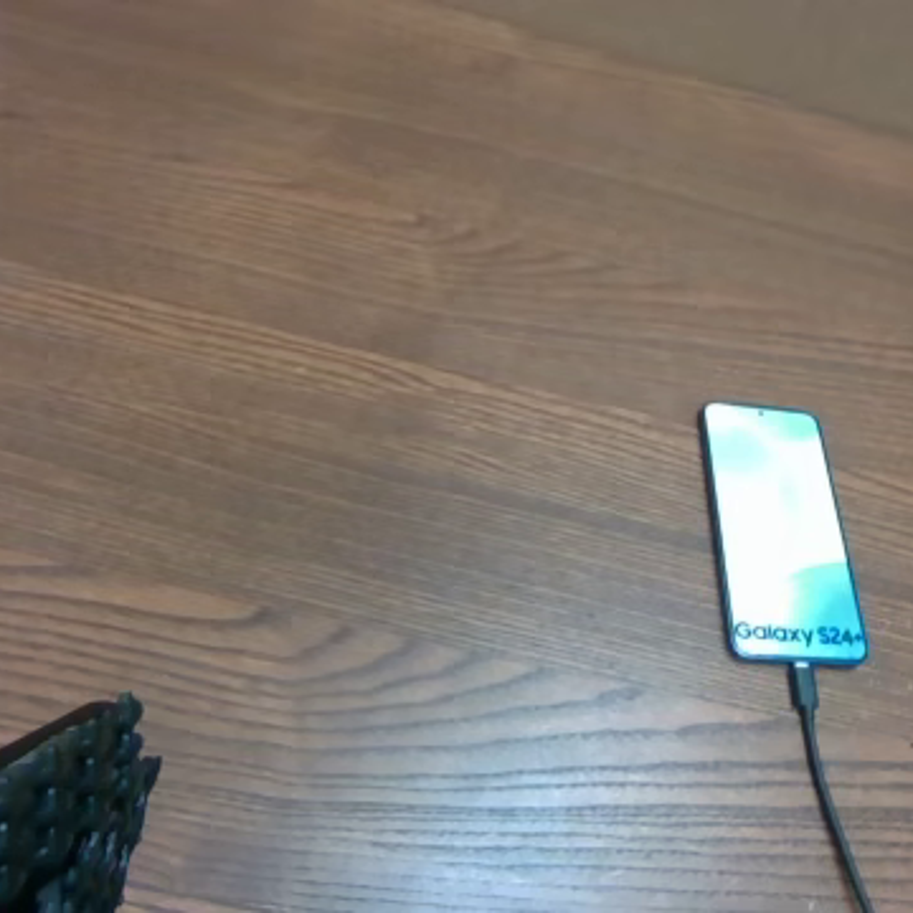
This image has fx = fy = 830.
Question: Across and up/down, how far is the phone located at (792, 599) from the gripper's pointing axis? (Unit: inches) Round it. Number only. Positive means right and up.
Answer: [5, -7]

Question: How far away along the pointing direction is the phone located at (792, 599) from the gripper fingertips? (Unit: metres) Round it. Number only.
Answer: 0.29

